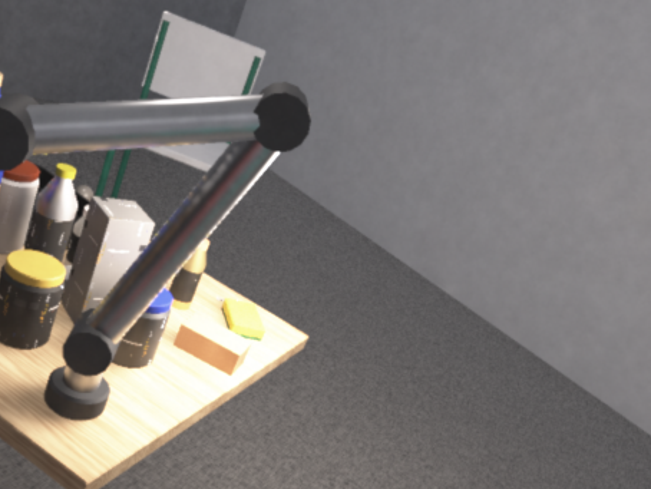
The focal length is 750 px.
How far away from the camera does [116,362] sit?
3.433ft

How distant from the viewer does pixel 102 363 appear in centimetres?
88.0

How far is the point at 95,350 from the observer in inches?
34.36

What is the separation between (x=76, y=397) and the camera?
35.14 inches

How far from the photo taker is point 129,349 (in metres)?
1.039

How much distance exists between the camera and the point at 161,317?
1041mm

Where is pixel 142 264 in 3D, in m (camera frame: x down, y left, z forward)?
(0.023, 0.213, 0.853)

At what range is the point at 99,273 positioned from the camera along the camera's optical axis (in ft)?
3.508

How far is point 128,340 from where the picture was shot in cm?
103.4

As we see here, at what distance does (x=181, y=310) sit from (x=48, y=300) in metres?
0.338

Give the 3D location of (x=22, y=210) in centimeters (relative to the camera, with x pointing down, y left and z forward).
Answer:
(-5.8, 49.7, 118.6)
